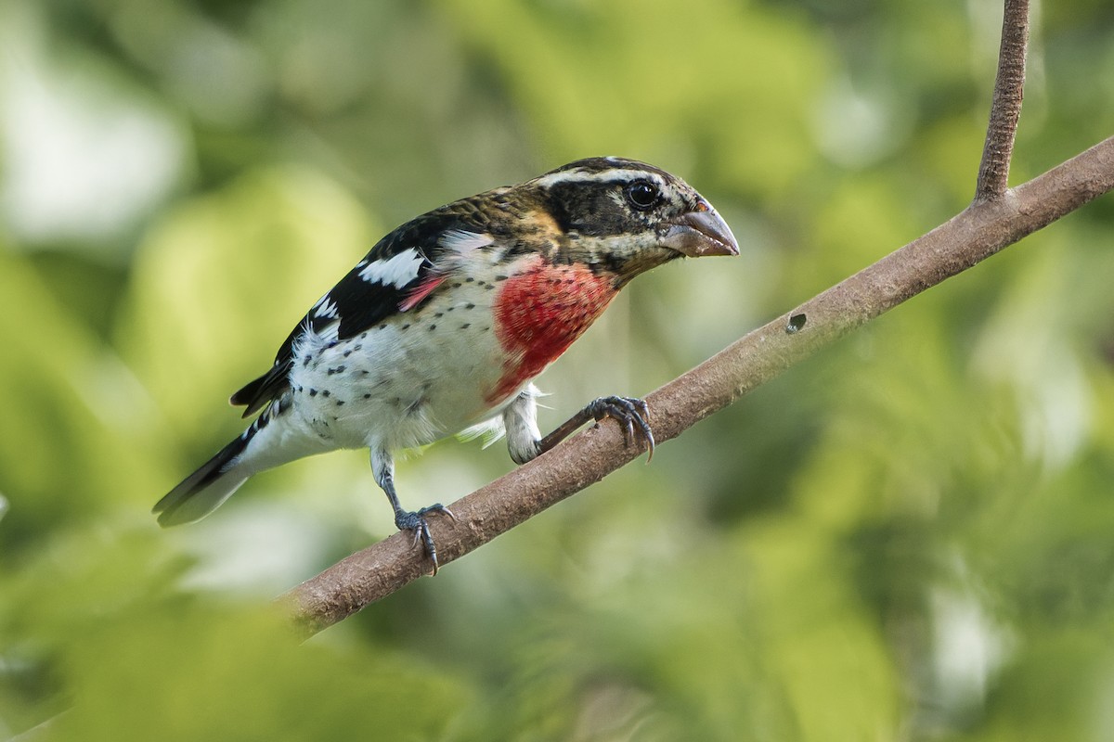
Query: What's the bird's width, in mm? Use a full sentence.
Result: Measured across, the bird comes to 73 mm.
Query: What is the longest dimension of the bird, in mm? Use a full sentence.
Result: End to end, the bird spans about 172 mm.
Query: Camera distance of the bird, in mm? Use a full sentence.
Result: As far as I can tell, the bird is 507 mm from the camera.
